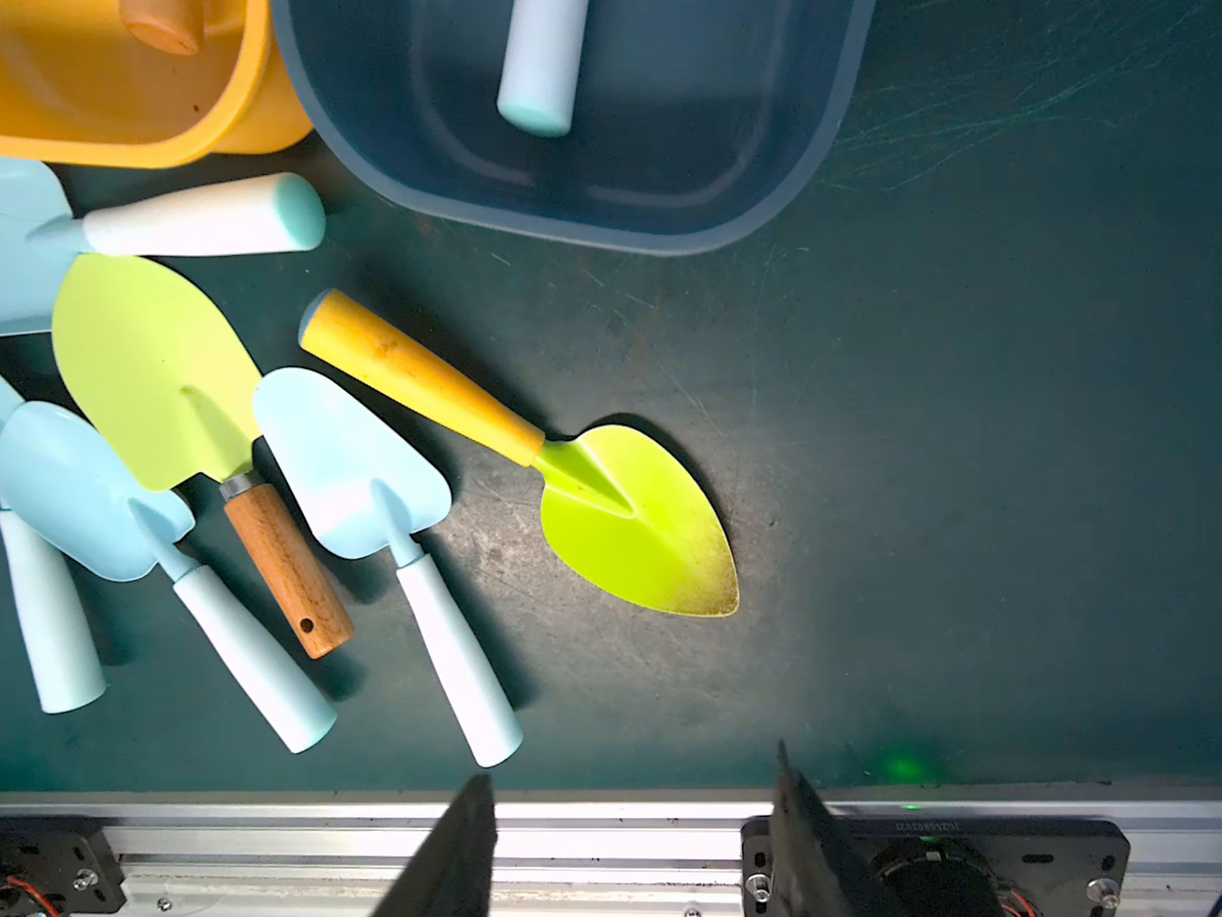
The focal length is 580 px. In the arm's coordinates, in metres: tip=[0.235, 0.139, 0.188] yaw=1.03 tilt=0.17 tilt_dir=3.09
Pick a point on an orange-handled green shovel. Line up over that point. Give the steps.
Orange-handled green shovel: at (631, 522)
Where the gripper would land: (667, 480)
Offset right in the picture ~ -0.016 m
Offset up in the picture ~ -0.020 m
Picture right, in the arm's axes = (cos(yaw), sin(yaw)) = (cos(1.03), sin(1.03)) = (0.515, 0.857)
Picture up, in the arm's axes = (-sin(yaw), cos(yaw)) = (-0.857, 0.515)
Move = offset right * picture right + offset up * picture up = -0.016 * (0.515, 0.857) + (-0.020) * (-0.857, 0.515) = (0.009, -0.024) m
New position = tip + move = (0.235, 0.139) + (0.009, -0.024) = (0.244, 0.115) m
Length of the move = sqrt(0.009**2 + (-0.024)**2) = 0.026 m
Lined up to begin with (within 0.02 m)? 0.026 >= 0.02, so no
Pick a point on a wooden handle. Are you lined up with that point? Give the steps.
Wooden handle: at (349, 335)
Where the gripper would land: (667, 480)
Offset right in the picture ~ -0.123 m
Offset up in the picture ~ 0.060 m
Picture right, in the arm's axes = (cos(yaw), sin(yaw)) = (cos(1.03), sin(1.03)) = (0.515, 0.857)
Picture up, in the arm's axes = (-sin(yaw), cos(yaw)) = (-0.857, 0.515)
Move = offset right * picture right + offset up * picture up = -0.123 * (0.515, 0.857) + 0.060 * (-0.857, 0.515) = (-0.115, -0.075) m
New position = tip + move = (0.235, 0.139) + (-0.115, -0.075) = (0.120, 0.064) m
Length of the move = sqrt((-0.115)**2 + (-0.075)**2) = 0.137 m
Lined up (within 0.02 m)? 0.137 >= 0.02, so no
